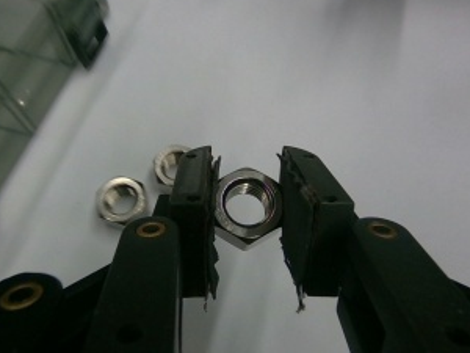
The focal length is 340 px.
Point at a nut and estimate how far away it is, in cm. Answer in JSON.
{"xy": [122, 189], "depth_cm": 15.5}
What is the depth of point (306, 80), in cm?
19.3
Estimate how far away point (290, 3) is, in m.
0.221
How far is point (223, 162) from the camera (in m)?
0.169
